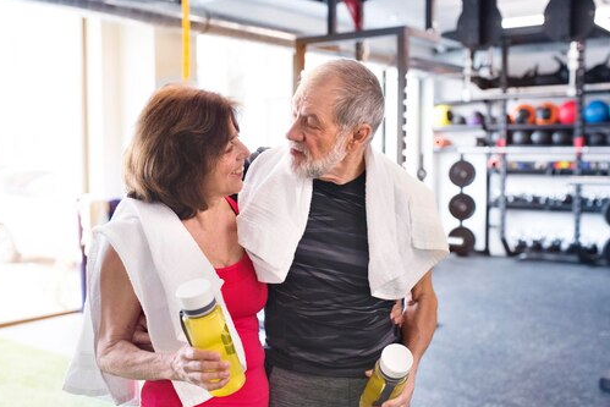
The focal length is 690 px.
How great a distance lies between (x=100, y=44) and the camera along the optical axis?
18.5 feet

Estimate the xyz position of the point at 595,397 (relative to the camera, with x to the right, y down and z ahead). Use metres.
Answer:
(1.51, 1.01, 3.49)

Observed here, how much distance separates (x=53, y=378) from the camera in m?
3.80

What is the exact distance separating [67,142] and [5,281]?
1.23m

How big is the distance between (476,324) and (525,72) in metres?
4.90

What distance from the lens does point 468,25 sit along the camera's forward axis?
4118mm

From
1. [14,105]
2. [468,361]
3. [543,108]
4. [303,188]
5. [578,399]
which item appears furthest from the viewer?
[543,108]

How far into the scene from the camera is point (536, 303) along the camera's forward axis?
230 inches

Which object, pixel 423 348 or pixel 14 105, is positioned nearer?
pixel 423 348

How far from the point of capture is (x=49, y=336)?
15.4ft

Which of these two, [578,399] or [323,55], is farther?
[323,55]

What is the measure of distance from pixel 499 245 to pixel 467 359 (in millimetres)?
4948

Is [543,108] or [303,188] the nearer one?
[303,188]

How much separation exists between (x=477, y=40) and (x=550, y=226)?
5.14 meters

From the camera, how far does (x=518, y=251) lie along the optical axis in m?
8.28

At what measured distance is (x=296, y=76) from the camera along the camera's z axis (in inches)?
176

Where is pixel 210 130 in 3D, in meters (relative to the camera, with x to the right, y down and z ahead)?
(-0.16, -0.13, 1.21)

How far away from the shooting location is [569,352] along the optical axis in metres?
4.33

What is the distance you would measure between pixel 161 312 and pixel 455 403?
103 inches

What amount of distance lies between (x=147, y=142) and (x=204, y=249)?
0.22 meters

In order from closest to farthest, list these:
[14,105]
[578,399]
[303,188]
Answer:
[303,188]
[578,399]
[14,105]

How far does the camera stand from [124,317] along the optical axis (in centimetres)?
116

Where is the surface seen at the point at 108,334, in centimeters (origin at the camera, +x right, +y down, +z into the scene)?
(-33, 22, 115)
